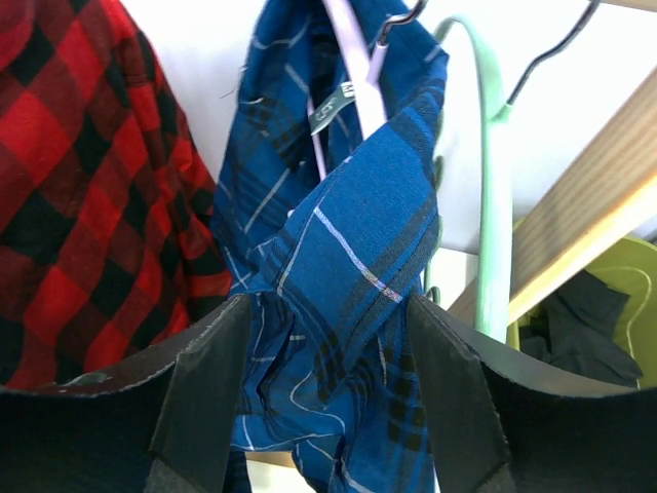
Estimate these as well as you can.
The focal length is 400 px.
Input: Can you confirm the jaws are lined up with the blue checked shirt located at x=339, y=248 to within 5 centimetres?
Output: yes
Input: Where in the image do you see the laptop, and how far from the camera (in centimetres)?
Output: no laptop in this image
